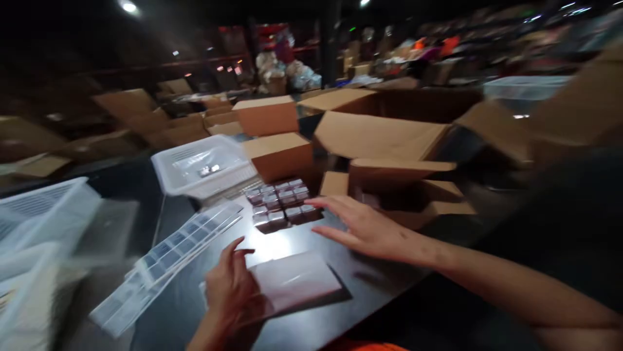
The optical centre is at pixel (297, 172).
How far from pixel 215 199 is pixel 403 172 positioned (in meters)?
0.59

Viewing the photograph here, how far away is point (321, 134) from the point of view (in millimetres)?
545

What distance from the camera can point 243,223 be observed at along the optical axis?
17.76 inches

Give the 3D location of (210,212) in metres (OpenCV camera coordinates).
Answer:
(-0.282, 0.173, 0.500)

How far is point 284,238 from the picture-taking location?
390 mm

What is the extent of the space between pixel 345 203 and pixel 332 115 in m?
0.46

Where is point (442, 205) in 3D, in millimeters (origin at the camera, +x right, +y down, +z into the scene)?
(288, 86, 302)

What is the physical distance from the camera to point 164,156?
699 mm

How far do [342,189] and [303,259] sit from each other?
0.21 meters

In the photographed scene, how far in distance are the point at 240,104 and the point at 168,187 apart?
404 millimetres

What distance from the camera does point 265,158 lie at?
1.269 feet

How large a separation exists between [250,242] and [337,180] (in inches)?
11.97

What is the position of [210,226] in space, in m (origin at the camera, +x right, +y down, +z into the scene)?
(-0.255, 0.210, 0.451)

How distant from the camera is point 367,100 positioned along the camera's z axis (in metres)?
0.72

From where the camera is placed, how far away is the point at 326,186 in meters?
0.39

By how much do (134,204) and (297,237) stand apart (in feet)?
3.28

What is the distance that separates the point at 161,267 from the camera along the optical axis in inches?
14.43

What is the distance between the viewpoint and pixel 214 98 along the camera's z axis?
11.459 feet
